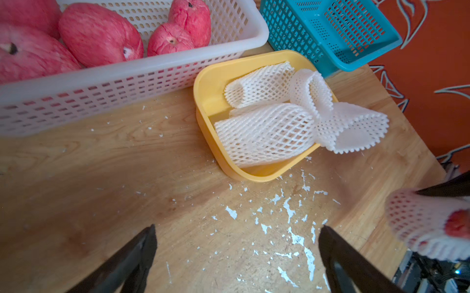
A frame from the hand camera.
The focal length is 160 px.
Q: How far in the gripper's pointing direction does the netted apple @ (419, 223) lie beyond the fingertips?
A: 6.9 cm
Q: How much do the fingers need to go left or right to get in line with the netted apple @ (419, 223)?
A: right: 21.3 cm
